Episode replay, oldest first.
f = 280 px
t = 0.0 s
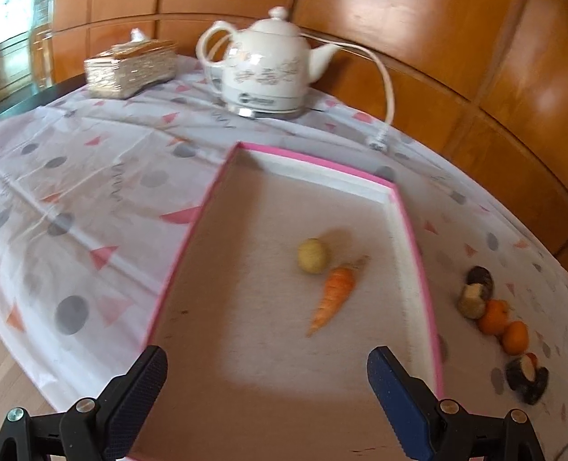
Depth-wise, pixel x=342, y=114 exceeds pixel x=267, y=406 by 35.0 centimeters.
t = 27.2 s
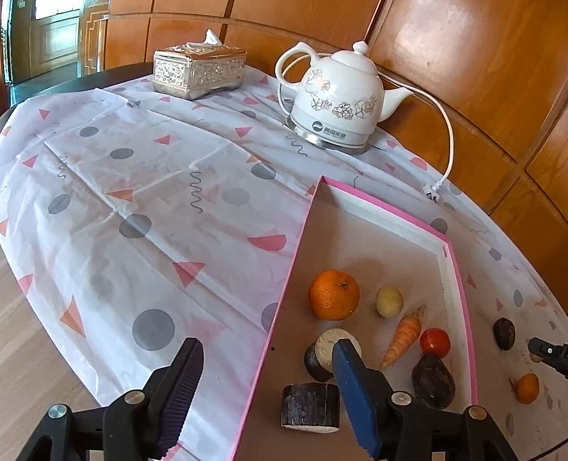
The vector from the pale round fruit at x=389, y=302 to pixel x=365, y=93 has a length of 32.9 centimeters.
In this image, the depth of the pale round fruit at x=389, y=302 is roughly 21.6 centimeters.
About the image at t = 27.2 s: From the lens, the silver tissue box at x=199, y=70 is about 43.5 centimeters away.
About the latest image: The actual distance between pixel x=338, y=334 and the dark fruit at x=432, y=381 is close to 8.6 centimeters.
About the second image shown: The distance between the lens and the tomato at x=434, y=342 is 19.7 centimeters.
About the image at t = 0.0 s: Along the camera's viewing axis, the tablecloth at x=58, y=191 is 22.6 centimeters out.
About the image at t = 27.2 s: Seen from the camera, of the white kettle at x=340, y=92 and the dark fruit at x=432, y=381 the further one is the white kettle.
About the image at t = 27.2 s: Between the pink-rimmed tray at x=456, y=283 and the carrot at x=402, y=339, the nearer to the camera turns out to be the carrot.
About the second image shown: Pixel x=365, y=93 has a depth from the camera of 38.6 centimeters.
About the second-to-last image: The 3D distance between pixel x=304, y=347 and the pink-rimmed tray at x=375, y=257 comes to 11.9 centimeters.
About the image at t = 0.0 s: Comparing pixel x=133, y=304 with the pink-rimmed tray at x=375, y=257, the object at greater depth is the pink-rimmed tray at x=375, y=257.
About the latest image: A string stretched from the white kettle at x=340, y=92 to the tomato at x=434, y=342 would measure 36.4 centimeters.
